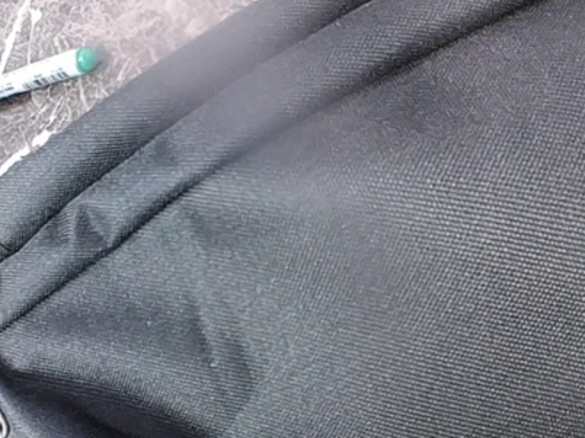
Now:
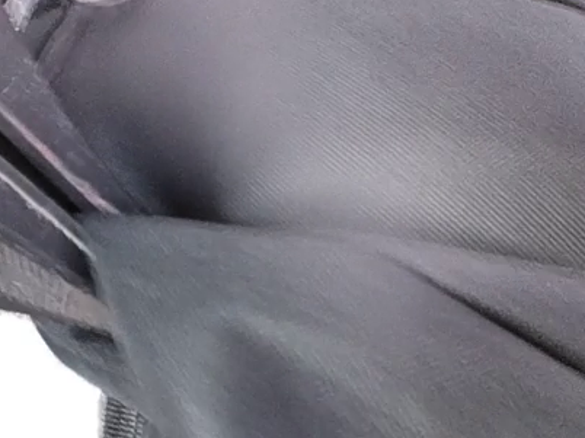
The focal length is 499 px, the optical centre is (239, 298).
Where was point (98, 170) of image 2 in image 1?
moved
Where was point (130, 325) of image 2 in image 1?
moved
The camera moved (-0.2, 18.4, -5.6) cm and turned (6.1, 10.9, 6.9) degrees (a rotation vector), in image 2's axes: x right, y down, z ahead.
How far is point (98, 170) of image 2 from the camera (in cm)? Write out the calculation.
In image 1: it moved, so can't triangulate
Depth: about 7.7 cm
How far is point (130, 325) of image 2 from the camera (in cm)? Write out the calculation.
In image 1: it moved, so can't triangulate
Depth: about 6.7 cm
